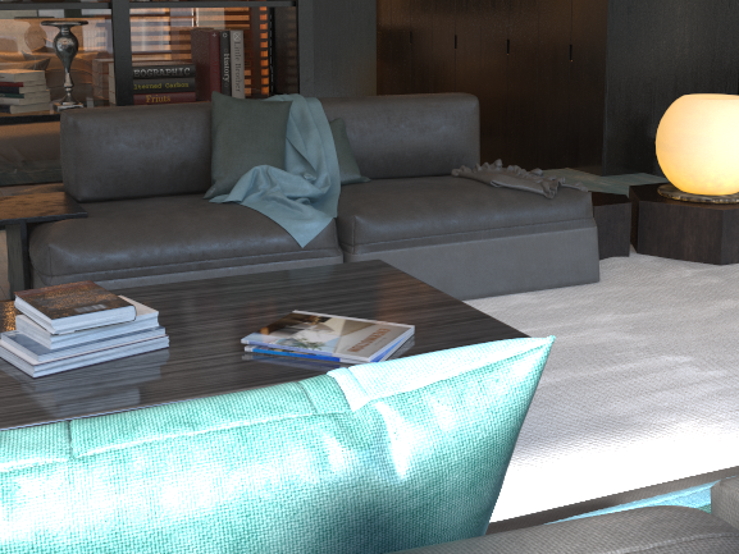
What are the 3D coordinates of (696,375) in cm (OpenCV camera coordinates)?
(95, 29, 332)

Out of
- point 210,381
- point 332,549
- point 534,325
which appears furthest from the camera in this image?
point 534,325

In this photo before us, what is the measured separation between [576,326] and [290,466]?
2.96 metres

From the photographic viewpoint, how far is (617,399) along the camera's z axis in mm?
3139

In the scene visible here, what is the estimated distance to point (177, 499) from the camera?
89cm

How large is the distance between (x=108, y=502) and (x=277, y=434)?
141mm

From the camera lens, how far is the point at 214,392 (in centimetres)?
232

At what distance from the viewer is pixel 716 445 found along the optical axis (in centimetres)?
282

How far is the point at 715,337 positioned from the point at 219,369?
188 centimetres

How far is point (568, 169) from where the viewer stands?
696cm

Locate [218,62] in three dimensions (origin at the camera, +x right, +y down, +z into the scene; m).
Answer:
(-0.78, -1.10, 5.79)

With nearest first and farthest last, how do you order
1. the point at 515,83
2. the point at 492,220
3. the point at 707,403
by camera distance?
1. the point at 707,403
2. the point at 492,220
3. the point at 515,83

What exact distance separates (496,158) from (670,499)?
6668mm

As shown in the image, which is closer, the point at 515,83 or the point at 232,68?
the point at 232,68

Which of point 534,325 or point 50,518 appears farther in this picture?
point 534,325

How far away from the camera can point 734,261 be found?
181 inches

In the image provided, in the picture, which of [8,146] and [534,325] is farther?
[8,146]

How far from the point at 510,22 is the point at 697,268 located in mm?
3356

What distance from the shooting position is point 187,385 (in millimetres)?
2360

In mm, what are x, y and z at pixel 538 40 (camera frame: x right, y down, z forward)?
(1076, -1507, 7143)

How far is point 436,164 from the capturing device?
4.54m

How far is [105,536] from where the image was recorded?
34.6 inches

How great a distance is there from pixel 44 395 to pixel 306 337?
59cm
